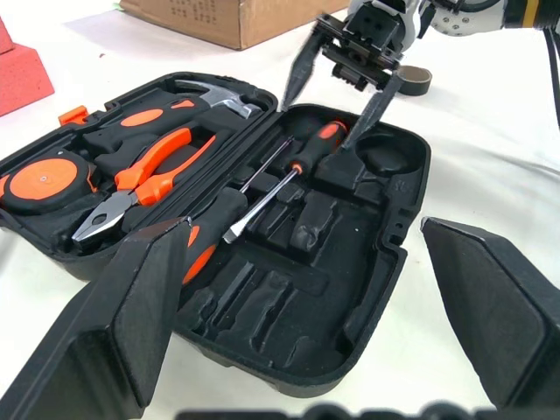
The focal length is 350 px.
* **deeper object, the point at (224, 286) vs the small tape roll located at (414, 80):** The small tape roll located at (414, 80)
* **distance camera to the point at (209, 253):** 21 cm
* **closest between the point at (451, 318) and the point at (280, 166):** The point at (451, 318)
* **viewer distance to the point at (270, 307):** 18 cm
* **lens-to-point at (276, 237) distance:** 22 cm
* **the point at (41, 281) observed depth:** 21 cm
